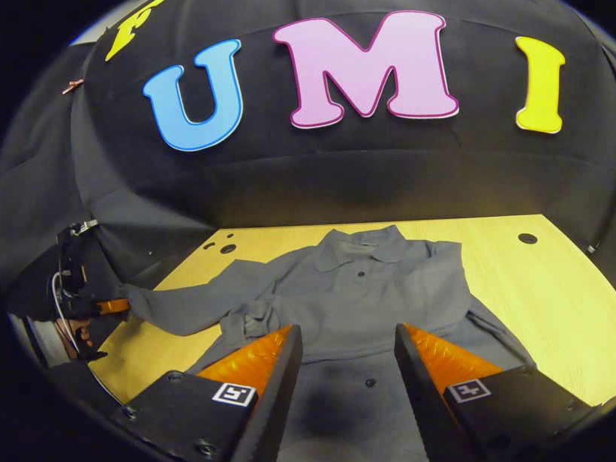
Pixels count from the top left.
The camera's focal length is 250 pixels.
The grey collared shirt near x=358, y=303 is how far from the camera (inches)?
15.1 in
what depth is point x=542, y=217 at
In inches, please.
17.9 in
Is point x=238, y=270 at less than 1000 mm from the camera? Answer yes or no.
yes
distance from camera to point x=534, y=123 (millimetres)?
307 mm
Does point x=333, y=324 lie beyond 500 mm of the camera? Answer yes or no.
no
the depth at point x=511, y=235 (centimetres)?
44.3 cm
